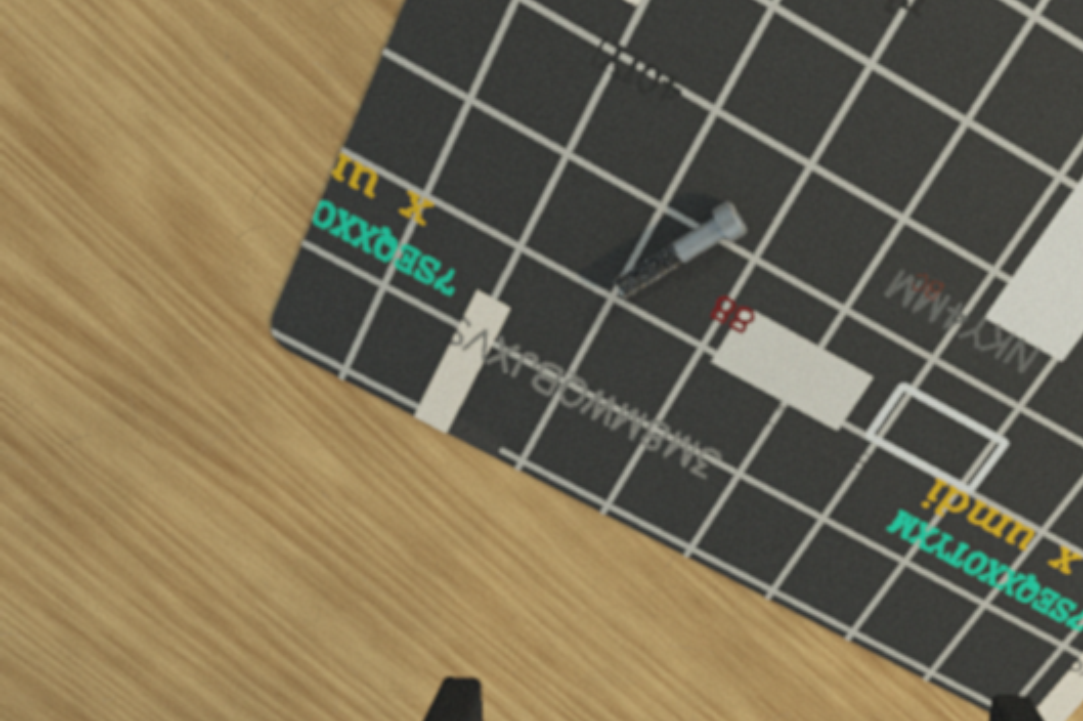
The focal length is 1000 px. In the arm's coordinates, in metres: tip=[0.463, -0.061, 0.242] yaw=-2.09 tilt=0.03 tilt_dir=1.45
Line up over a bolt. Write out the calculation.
Bolt: at (682, 248)
Where the gripper would land: (726, 361)
Error right in the picture ≈ -0.016 m
Error up in the picture ≈ 0.042 m
Picture right, in the arm's axes = (cos(yaw), sin(yaw)) = (cos(-2.09), sin(-2.09)) = (-0.496, -0.868)
Picture up, in the arm's axes = (-sin(yaw), cos(yaw)) = (0.868, -0.496)
Move = error right · picture right + error up · picture up = -0.016 · (-0.496, -0.868) + 0.042 · (0.868, -0.496) = (0.044, -0.007) m
New position = tip + move = (0.463, -0.061) + (0.044, -0.007) = (0.507, -0.068) m
Distance to move = √(0.044² + (-0.007)²) = 0.045 m
Lined up to begin with (within 0.02 m)? 0.045 ≥ 0.02, so no
